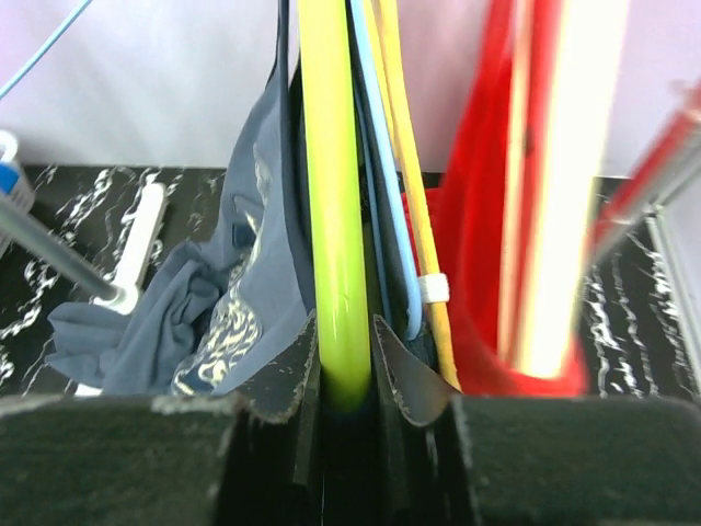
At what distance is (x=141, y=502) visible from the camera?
1.17 inches

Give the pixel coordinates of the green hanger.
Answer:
(331, 197)

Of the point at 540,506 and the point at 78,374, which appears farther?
the point at 78,374

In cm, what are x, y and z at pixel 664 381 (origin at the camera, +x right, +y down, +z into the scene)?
(37.4, 13.8, 51.2)

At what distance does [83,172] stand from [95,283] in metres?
0.291

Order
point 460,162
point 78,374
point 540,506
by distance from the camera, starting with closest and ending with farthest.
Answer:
point 540,506 → point 460,162 → point 78,374

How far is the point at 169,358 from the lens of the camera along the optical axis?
48.3 cm

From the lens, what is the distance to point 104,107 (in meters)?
0.578

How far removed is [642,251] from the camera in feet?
1.949

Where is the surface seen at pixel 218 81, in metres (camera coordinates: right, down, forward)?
(-0.170, -0.232, 0.532)

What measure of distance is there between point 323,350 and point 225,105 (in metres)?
0.545

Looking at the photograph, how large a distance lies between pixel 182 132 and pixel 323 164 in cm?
59.3

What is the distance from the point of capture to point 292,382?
0.087 metres

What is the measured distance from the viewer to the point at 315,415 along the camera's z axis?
0.077 metres

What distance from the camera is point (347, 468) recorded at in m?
0.104

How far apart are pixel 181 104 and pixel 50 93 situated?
0.557 ft

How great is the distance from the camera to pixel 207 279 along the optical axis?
508 mm

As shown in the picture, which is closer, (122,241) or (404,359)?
(404,359)
